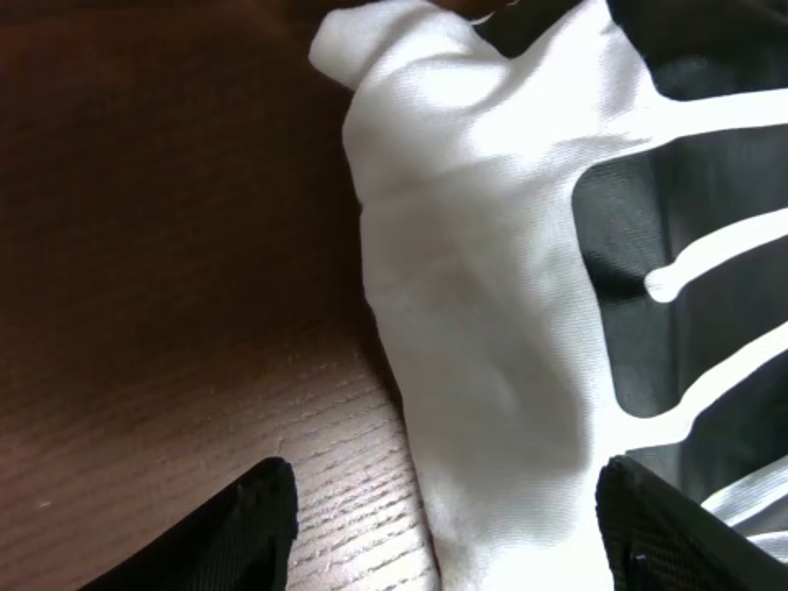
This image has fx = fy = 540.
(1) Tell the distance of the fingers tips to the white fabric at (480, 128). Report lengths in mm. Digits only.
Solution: 66
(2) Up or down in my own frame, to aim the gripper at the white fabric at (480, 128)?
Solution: up
